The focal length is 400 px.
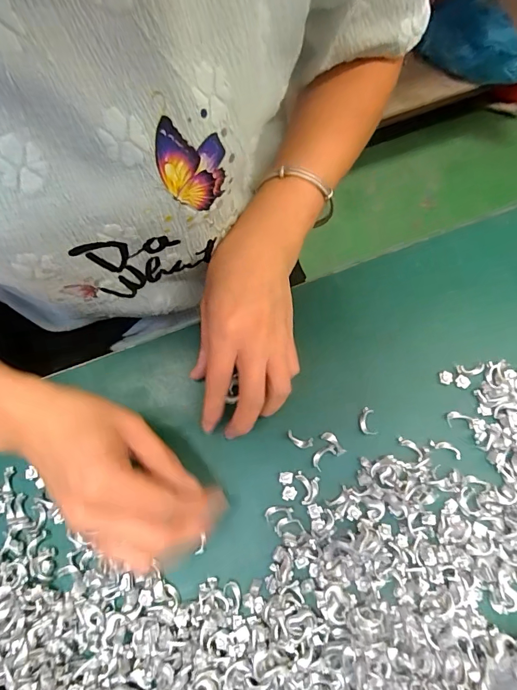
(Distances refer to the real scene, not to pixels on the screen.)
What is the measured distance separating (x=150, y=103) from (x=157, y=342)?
0.181 m

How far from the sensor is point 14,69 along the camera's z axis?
0.526 ft

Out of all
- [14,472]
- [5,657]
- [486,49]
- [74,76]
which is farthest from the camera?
[486,49]

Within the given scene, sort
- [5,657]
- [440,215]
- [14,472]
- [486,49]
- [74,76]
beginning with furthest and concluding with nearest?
[440,215] > [486,49] > [14,472] > [5,657] > [74,76]

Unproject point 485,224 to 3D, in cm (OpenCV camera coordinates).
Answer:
(18.2, -9.7, 32.4)

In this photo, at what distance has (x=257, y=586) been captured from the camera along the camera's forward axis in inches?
10.54

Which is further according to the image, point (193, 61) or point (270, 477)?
point (270, 477)

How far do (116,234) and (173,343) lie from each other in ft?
0.383

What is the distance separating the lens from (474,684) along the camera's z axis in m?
0.237

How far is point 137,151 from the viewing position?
0.626 ft

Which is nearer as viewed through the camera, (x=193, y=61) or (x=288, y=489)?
(x=193, y=61)

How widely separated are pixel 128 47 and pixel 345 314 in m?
0.216

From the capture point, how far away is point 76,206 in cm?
20.3

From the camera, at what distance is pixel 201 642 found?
0.833 feet

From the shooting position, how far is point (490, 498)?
27.0 centimetres

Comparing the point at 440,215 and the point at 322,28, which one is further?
the point at 440,215

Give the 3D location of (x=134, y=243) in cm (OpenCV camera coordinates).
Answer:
(-7.4, -6.1, 24.3)

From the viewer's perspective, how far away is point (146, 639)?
10.12 inches

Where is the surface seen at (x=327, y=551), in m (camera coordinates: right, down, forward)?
(0.046, 0.137, 0.269)

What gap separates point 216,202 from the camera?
237 mm

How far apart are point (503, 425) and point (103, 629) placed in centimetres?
29.9

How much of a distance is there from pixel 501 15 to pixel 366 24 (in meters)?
0.881

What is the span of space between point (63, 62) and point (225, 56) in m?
0.070
